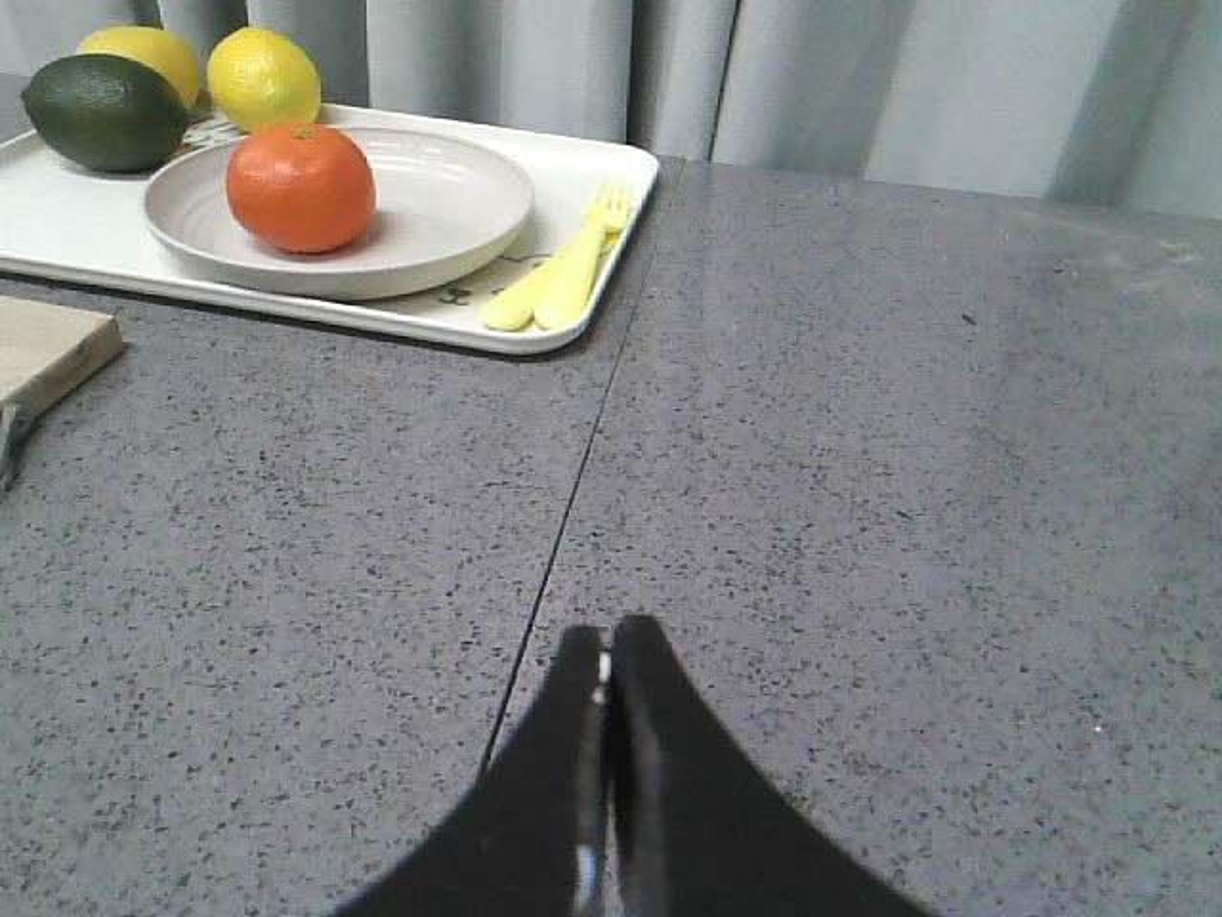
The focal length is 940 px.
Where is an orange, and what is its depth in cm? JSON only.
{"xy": [298, 180], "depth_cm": 45.3}
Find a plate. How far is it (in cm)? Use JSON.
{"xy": [455, 201], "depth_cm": 55.8}
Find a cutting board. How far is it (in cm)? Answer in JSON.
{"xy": [52, 344], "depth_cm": 38.4}
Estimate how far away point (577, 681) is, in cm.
9.6
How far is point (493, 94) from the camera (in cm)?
69.3
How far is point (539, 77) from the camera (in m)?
0.66
